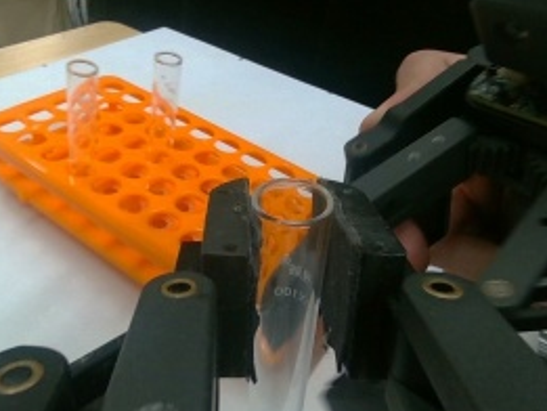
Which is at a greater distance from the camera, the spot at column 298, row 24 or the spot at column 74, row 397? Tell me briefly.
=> The spot at column 298, row 24 is the farther one.
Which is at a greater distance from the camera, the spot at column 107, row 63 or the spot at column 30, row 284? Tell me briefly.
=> The spot at column 107, row 63 is the farther one.
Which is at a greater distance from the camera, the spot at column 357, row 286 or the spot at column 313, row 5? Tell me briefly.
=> The spot at column 313, row 5 is the farther one.
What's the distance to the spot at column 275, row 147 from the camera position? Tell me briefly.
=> The camera is 41.5 cm from the spot at column 275, row 147.
